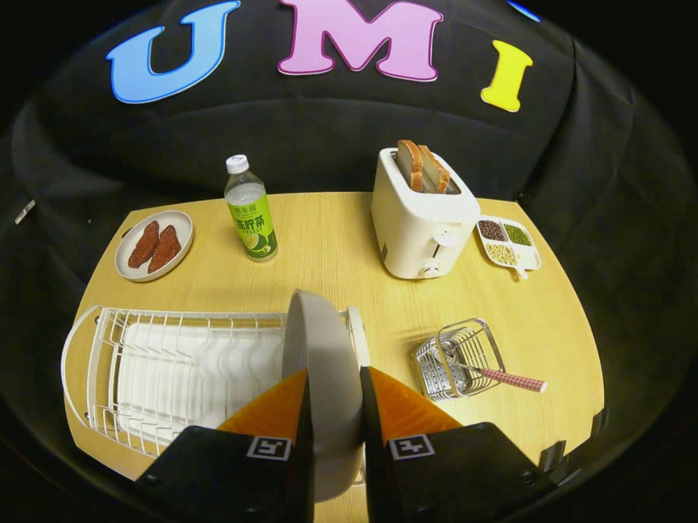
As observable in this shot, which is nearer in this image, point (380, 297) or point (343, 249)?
point (380, 297)

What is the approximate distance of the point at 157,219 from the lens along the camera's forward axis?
1.557 feet

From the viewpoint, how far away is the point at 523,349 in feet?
1.119

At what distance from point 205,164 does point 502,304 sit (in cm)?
72.9

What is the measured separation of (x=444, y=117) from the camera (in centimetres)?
51.3

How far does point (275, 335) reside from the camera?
1.088 feet

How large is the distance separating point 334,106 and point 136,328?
2.027 ft

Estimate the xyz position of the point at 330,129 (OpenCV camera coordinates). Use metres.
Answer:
(-0.038, -0.341, 0.505)

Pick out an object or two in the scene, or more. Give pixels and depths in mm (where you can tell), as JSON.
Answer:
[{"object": "grey plate", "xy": [323, 370], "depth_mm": 110}, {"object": "white dish rack", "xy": [171, 366], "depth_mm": 272}, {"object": "spoon", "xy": [511, 379], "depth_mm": 194}, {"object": "wire basket", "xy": [457, 355]}, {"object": "desk", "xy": [335, 245], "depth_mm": 480}]

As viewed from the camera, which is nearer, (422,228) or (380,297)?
(422,228)

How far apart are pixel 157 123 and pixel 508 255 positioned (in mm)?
853

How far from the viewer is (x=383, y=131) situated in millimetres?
531

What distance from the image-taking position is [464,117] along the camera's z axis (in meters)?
0.515

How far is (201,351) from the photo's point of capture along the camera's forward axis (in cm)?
29.8

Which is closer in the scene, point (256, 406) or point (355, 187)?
point (256, 406)

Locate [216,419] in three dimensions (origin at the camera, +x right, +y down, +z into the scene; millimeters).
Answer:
(-169, 231, 235)

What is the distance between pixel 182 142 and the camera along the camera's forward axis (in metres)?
0.438

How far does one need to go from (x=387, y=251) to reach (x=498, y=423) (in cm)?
36.7
